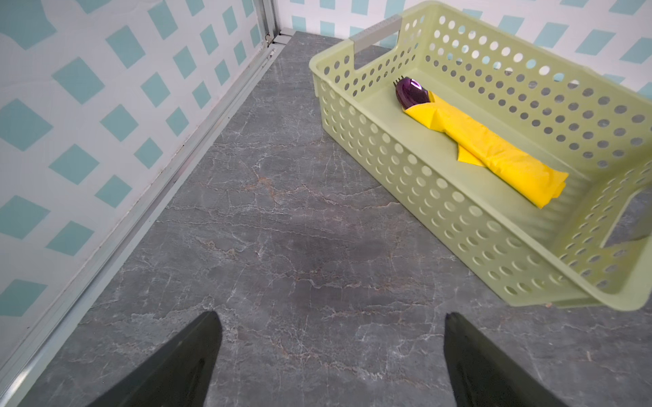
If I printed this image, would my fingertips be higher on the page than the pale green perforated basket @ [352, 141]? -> No.
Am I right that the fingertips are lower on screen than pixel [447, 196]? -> Yes.
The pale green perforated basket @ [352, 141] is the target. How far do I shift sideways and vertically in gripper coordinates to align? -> You'd move 2.8 cm right and 2.6 cm up.
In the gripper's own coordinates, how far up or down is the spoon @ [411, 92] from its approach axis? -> It's 6.8 cm up in the gripper's frame.
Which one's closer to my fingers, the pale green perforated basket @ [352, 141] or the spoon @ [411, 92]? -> Closer one's the pale green perforated basket.
